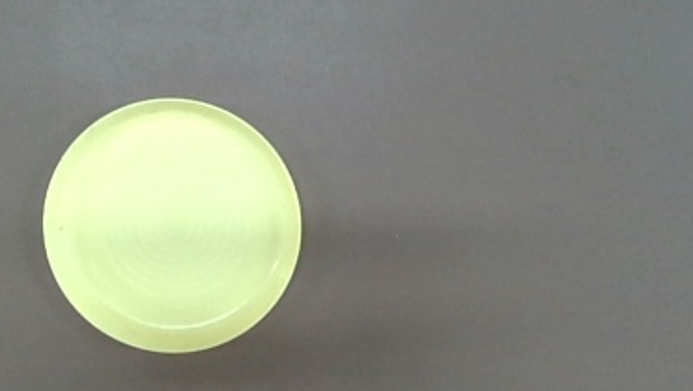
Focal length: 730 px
the yellow plate at (172, 229) width estimate - 18.7 centimetres
